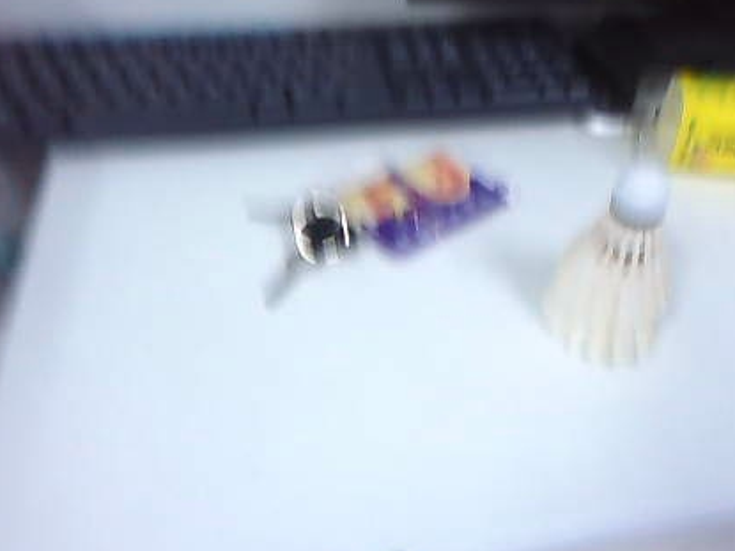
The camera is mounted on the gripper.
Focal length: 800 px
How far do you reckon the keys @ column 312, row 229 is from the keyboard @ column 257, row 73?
16.0 cm

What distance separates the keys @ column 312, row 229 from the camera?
47.9 cm

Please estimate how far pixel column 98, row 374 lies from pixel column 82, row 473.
5.7 cm

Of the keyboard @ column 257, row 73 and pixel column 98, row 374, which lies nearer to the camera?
pixel column 98, row 374

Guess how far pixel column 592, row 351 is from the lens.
42.1 cm

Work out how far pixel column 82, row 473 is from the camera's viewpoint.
37.1 cm

